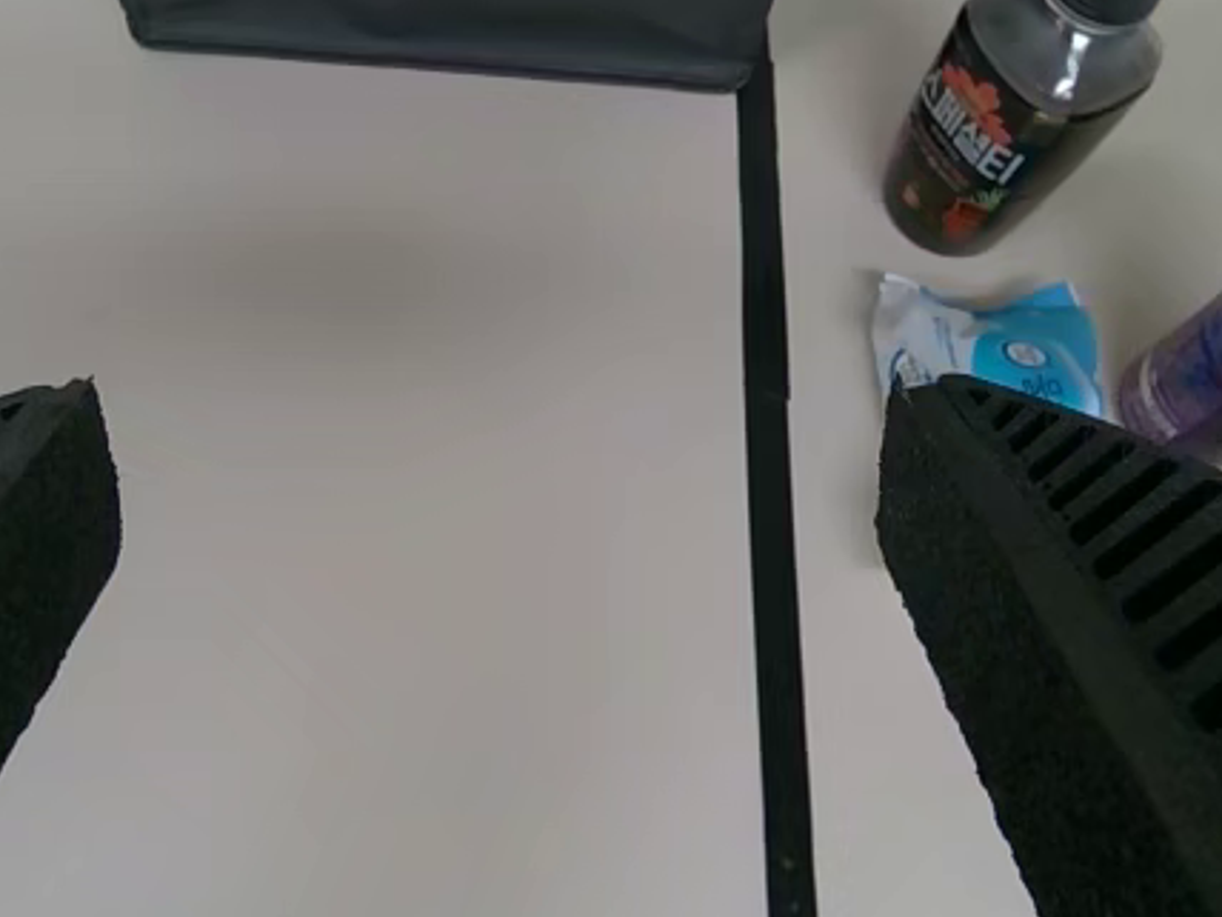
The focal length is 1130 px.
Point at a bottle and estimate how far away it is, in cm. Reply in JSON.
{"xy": [1049, 52], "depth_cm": 40.1}
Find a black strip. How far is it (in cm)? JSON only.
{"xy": [758, 138], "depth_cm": 53.0}
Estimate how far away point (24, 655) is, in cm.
9.5
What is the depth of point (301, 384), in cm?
45.7
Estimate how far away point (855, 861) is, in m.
0.40
